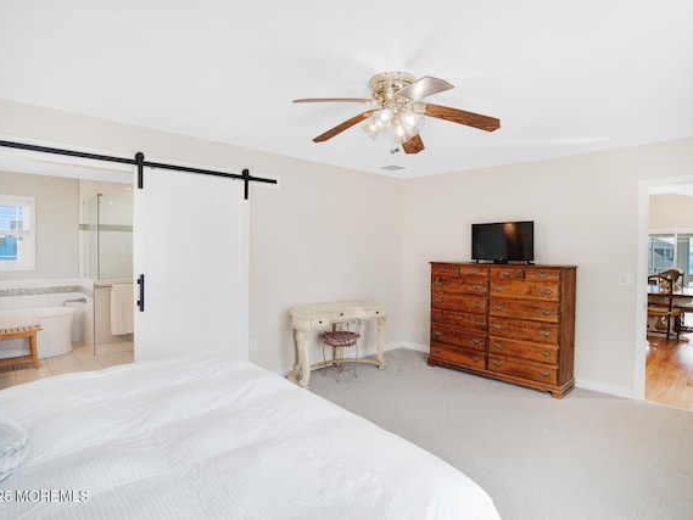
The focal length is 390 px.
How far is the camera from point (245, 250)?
156 inches

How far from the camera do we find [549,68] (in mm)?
2190

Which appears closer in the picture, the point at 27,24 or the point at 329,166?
the point at 27,24

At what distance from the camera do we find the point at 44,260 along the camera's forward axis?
18.2ft

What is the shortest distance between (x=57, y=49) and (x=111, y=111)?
0.93 metres

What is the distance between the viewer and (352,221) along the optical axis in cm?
495

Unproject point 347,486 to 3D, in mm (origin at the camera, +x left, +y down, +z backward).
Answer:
(-5, 705, -1215)

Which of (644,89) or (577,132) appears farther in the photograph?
(577,132)

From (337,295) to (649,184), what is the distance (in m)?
3.39

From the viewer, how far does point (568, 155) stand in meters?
4.05

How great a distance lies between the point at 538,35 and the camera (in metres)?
1.87

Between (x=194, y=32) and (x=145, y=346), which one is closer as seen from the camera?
(x=194, y=32)

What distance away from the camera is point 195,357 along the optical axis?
252 cm

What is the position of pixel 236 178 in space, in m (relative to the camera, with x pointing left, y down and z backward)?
(1.08, -0.81, -3.88)

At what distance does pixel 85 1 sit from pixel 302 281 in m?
3.13

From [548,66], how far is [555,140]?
1631 millimetres

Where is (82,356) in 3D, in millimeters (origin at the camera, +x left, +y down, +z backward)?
(3338, 1217, -5015)

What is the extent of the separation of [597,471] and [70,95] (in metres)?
4.31

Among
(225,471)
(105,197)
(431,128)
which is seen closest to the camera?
(225,471)

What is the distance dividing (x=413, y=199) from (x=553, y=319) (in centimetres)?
251

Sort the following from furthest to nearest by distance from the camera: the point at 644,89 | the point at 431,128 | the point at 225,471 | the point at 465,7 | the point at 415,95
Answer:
the point at 431,128, the point at 644,89, the point at 415,95, the point at 465,7, the point at 225,471

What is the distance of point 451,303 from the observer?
4492 mm

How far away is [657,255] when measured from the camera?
10271 millimetres
